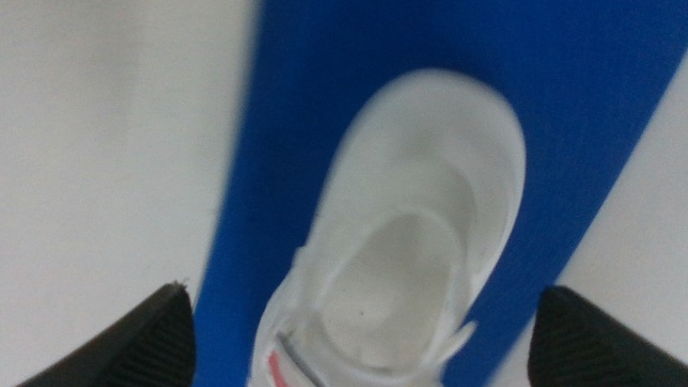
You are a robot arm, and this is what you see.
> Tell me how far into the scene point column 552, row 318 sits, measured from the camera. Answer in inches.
4.3 in
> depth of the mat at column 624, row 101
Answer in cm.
14.3 cm
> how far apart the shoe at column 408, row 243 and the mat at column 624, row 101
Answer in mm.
67 mm
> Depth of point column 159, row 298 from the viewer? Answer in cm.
10.9 cm
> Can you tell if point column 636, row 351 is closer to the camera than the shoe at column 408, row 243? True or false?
true
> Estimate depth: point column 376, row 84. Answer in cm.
15.6 cm
